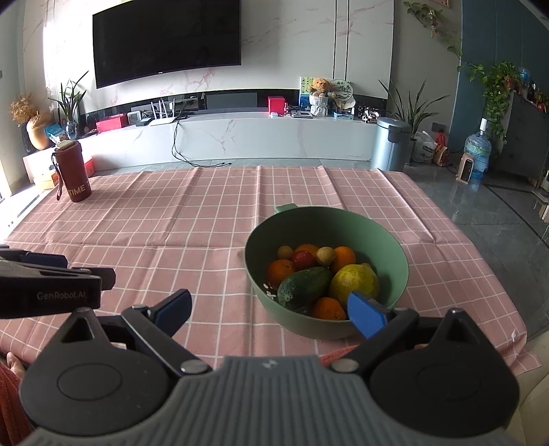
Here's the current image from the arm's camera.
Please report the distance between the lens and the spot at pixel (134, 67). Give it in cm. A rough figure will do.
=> 142 centimeters
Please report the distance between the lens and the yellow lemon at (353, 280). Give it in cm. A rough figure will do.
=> 28 centimeters
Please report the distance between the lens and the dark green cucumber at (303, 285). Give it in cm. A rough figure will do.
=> 24 centimeters
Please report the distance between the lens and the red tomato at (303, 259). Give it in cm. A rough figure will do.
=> 32 centimeters
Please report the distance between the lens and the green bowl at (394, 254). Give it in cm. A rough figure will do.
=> 30 centimeters
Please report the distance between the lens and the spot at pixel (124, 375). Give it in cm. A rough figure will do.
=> 5 centimeters
